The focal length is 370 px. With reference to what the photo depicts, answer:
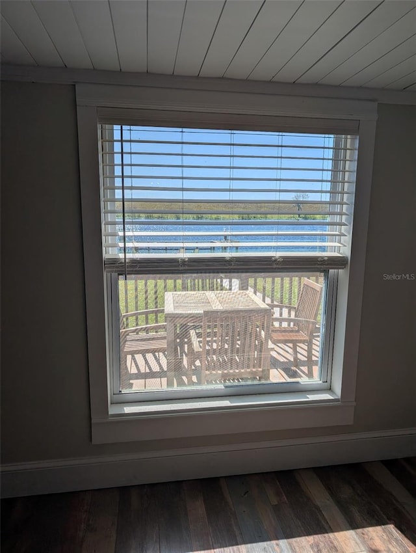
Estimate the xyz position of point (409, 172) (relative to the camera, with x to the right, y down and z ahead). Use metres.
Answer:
(1.09, -0.56, 1.99)

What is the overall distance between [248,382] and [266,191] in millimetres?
1070

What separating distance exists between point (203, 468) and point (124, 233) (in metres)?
1.34

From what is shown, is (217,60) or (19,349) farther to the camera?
(19,349)

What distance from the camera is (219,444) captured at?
2.04 m

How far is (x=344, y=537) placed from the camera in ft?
5.54

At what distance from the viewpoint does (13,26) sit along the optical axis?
1260mm

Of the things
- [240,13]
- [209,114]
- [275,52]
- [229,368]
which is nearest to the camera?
[240,13]

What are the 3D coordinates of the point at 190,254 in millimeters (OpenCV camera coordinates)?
(-92, -112, 1899)

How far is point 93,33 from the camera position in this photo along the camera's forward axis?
4.27 feet

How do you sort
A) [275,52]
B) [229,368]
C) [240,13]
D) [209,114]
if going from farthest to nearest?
[229,368] → [209,114] → [275,52] → [240,13]

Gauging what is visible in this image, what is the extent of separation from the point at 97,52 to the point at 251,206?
968mm

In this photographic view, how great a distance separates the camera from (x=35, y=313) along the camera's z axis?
1794 mm

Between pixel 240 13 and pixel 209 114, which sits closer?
pixel 240 13

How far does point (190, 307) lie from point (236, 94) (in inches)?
42.8

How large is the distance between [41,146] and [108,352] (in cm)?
105

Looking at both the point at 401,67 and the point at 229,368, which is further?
the point at 229,368

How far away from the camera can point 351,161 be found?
196cm

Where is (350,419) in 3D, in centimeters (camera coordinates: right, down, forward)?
(82, 82, 212)

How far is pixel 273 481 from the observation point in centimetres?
202

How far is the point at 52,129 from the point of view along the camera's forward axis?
168 cm

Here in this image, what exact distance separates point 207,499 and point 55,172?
1.78 meters

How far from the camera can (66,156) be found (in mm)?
1709
